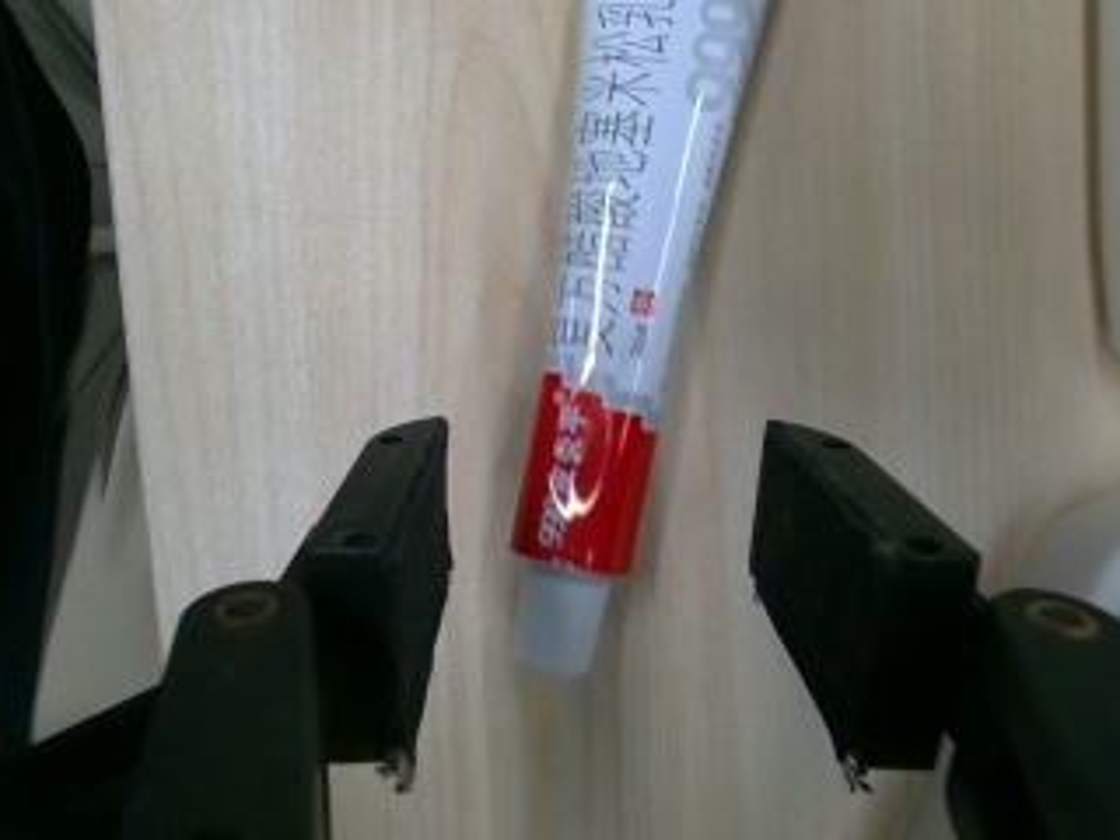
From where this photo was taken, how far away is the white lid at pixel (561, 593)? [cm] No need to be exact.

Maybe 12 cm.

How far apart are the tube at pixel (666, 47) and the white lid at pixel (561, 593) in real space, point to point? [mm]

approx 90 mm

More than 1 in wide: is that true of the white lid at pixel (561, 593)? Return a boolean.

False

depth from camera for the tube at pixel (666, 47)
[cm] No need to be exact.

Depth: 12 cm.

